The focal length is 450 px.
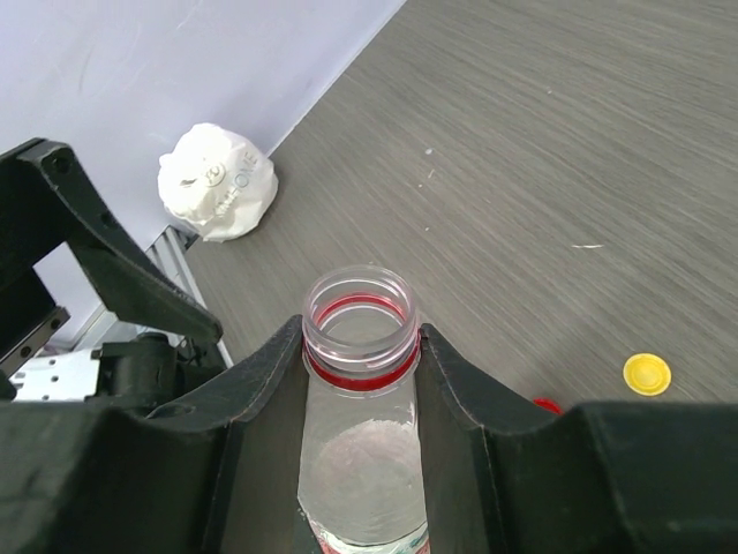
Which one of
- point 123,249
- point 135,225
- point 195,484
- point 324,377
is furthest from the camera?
point 135,225

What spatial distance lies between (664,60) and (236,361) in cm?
55.6

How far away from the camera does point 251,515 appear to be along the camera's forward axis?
7.3 centimetres

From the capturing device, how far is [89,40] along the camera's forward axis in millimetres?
522

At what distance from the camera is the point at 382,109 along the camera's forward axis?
1.886 feet

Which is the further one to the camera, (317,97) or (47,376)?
(317,97)

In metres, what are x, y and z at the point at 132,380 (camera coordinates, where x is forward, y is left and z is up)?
(0.396, 0.211, -0.092)

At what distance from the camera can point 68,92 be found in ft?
1.791

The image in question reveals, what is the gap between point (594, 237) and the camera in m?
0.393

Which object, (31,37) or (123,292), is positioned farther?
(31,37)

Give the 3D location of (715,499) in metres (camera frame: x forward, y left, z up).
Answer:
(0.030, -0.023, -0.015)

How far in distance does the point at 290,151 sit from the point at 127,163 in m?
0.232

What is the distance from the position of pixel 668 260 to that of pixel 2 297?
44.2 centimetres

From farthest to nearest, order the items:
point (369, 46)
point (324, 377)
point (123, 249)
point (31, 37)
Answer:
point (369, 46)
point (31, 37)
point (123, 249)
point (324, 377)

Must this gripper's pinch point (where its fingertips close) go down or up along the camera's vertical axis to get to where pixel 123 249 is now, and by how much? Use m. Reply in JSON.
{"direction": "up", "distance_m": 0.032}

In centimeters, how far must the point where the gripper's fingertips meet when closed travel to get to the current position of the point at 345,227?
40.1

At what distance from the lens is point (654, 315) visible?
0.351 metres

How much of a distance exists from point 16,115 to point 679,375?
0.733 meters

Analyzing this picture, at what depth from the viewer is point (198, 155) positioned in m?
0.572

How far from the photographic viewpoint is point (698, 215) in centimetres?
35.8

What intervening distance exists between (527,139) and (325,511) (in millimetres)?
415

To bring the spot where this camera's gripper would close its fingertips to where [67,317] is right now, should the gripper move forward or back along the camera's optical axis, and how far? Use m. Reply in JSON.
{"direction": "forward", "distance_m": 0.102}

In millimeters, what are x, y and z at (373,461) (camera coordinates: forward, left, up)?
(139, -1, -57)

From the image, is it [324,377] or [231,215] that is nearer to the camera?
[324,377]

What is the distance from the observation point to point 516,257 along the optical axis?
42.4cm

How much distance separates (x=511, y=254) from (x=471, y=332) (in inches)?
3.29

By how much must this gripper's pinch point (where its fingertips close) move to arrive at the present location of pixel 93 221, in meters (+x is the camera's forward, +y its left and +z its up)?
(0.073, 0.135, 0.045)
